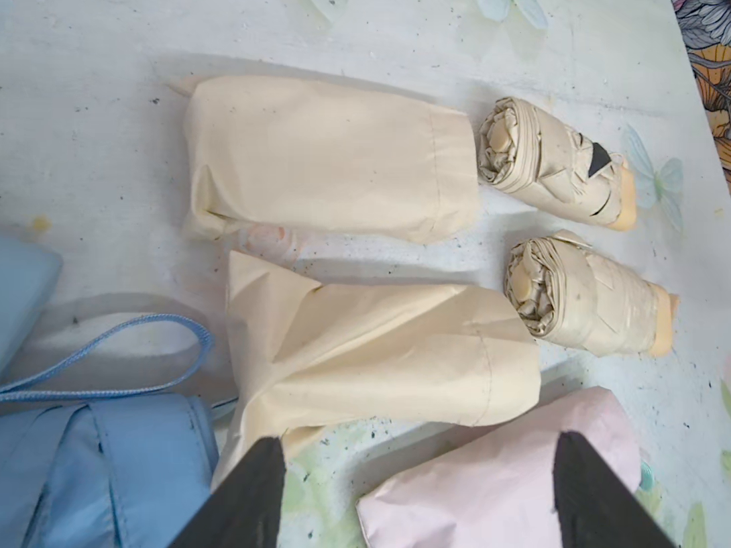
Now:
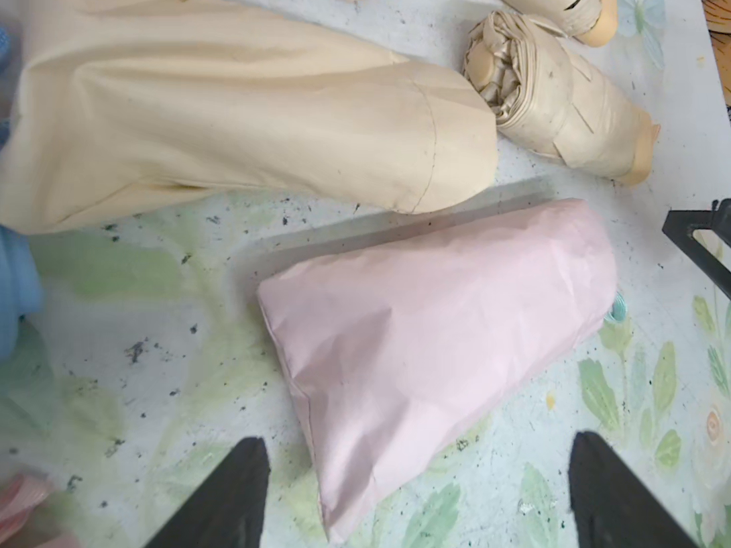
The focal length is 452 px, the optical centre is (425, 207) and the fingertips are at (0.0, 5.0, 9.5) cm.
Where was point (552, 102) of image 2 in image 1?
[580, 318]
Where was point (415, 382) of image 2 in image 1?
out of view
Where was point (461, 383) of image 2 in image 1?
out of view
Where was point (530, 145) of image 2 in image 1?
[563, 344]
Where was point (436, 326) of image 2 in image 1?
[491, 534]
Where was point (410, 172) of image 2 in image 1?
[472, 406]
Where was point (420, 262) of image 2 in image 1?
[477, 475]
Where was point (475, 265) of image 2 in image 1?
[520, 474]
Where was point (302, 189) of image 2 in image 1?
[392, 424]
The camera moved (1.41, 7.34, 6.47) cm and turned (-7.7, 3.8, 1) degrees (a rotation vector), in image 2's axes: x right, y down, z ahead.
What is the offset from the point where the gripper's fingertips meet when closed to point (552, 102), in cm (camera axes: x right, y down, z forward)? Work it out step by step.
In image 1: (580, 318)
Lens distortion: small, but non-square pixels can throw off triangulation
Depth by eye: about 22.5 cm
Right of the camera: about 6.3 cm
Down from the camera: about -4.9 cm
Offset = (right, down, depth) - fingertips = (6.3, -4.9, 22.5) - (0.0, 5.0, 9.5) = (6.3, -9.9, 13.0) cm
Is that point where the fingertips would close? no
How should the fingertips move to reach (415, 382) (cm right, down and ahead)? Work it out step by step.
In image 1: out of view, so can't triangulate
Depth by eye: about 15.8 cm
Right of the camera: about -0.4 cm
Down from the camera: about 5.7 cm
Offset = (right, down, depth) - fingertips = (-0.4, 5.7, 15.8) - (0.0, 5.0, 9.5) = (-0.4, 0.7, 6.3) cm
Is that point where the fingertips would close? no
